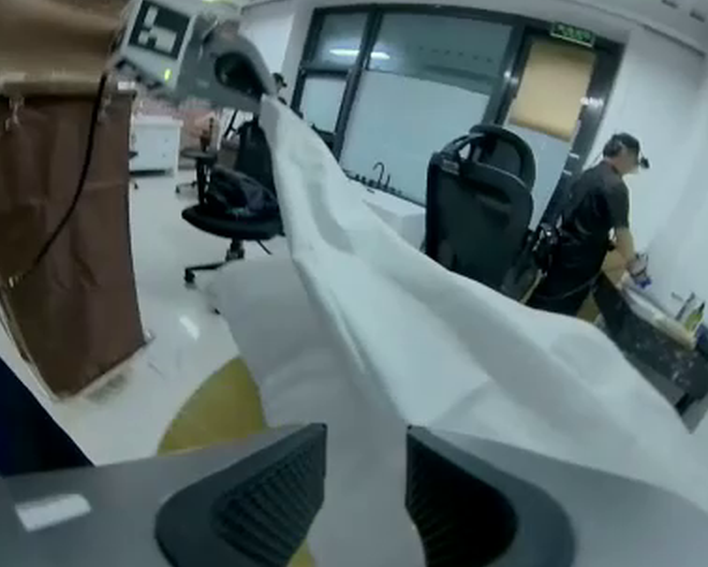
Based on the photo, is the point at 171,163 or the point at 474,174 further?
the point at 171,163

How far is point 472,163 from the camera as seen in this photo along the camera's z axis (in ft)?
2.097

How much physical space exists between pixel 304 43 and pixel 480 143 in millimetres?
3778

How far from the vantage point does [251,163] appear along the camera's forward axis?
1.623 metres

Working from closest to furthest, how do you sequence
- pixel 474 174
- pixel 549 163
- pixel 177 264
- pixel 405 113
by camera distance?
pixel 474 174 → pixel 177 264 → pixel 549 163 → pixel 405 113

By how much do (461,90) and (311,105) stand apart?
6.332 feet

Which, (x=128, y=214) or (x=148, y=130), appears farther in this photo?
(x=148, y=130)

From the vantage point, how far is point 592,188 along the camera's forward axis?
1.083 meters

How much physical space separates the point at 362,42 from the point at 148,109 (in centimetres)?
290.5

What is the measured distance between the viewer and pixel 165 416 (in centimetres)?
89.8

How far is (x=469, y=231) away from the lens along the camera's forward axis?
2.544ft

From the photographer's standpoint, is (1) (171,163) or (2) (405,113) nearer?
(2) (405,113)

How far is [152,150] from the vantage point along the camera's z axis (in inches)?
119.42

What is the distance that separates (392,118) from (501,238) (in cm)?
273.5

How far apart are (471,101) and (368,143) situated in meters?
1.195

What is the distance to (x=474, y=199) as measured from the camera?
0.706 metres

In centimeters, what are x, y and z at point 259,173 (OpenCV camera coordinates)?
(-57.6, -66.9, 161.4)

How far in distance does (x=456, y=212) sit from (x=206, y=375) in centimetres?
117.4

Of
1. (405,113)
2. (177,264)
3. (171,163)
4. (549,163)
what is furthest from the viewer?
(171,163)

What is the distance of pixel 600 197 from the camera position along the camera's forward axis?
104.5cm

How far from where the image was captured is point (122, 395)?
2.926 ft

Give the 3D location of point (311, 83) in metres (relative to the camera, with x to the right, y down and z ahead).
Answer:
(-0.571, -2.612, 3.232)

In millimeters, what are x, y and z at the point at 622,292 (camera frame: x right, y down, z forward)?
(1197, 38, 957)
